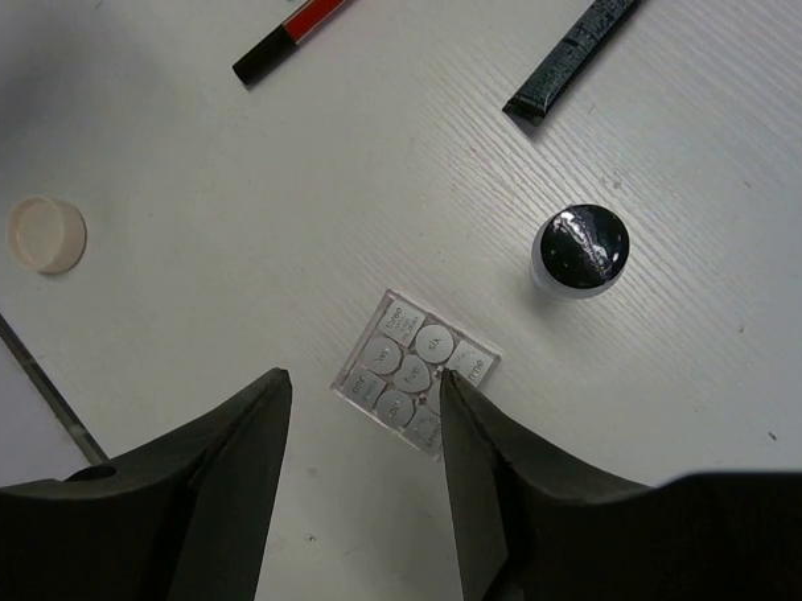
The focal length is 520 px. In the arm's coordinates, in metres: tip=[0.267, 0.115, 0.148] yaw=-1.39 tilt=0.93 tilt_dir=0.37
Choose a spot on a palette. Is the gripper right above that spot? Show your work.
Palette: at (390, 377)
Going straight down, the gripper lands at: (433, 361)
Offset right in the image ≈ -0.024 m
Offset up in the image ≈ -0.009 m
Image right, in the arm's axes = (cos(yaw), sin(yaw)) = (cos(-1.39), sin(-1.39)) = (0.180, -0.984)
Image up, in the arm's axes = (-sin(yaw), cos(yaw)) = (0.984, 0.180)
Move = offset right * image right + offset up * image up = -0.024 * (0.180, -0.984) + (-0.009) * (0.984, 0.180) = (-0.013, 0.022) m
Goal = tip + move = (0.267, 0.115) + (-0.013, 0.022) = (0.254, 0.137) m
Length of the move = sqrt((-0.013)^2 + 0.022^2) = 0.026 m
Lined up (within 0.02 m)? 0.026 >= 0.02, so no
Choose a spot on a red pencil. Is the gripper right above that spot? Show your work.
Red pencil: at (270, 53)
Going straight down, the gripper lands at: (433, 361)
Offset right in the image ≈ -0.095 m
Offset up in the image ≈ 0.175 m
Image right, in the arm's axes = (cos(yaw), sin(yaw)) = (cos(-1.39), sin(-1.39)) = (0.180, -0.984)
Image up, in the arm's axes = (-sin(yaw), cos(yaw)) = (0.984, 0.180)
Move = offset right * image right + offset up * image up = -0.095 * (0.180, -0.984) + 0.175 * (0.984, 0.180) = (0.155, 0.125) m
Goal = tip + move = (0.267, 0.115) + (0.155, 0.125) = (0.422, 0.240) m
Length of the move = sqrt(0.155^2 + 0.125^2) = 0.199 m
Lined up (within 0.02 m)? 0.199 >= 0.02, so no
